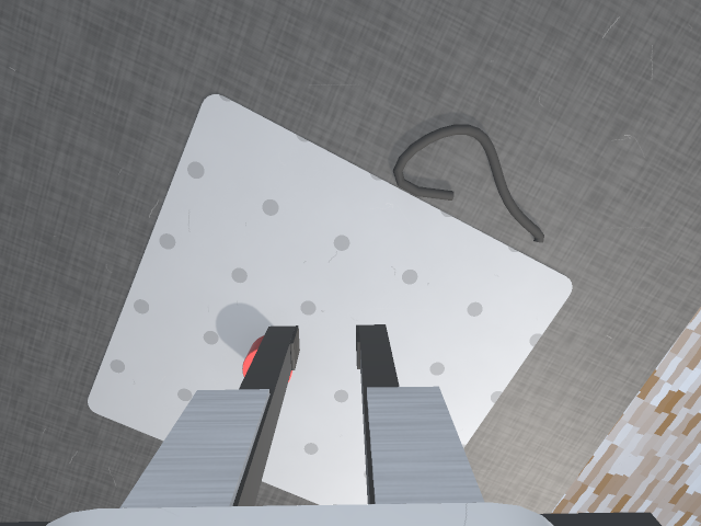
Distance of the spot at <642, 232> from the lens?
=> 29.1 cm
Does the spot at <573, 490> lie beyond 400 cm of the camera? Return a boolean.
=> false
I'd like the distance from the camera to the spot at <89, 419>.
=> 33.3 cm
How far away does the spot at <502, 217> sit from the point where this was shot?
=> 28.9 cm
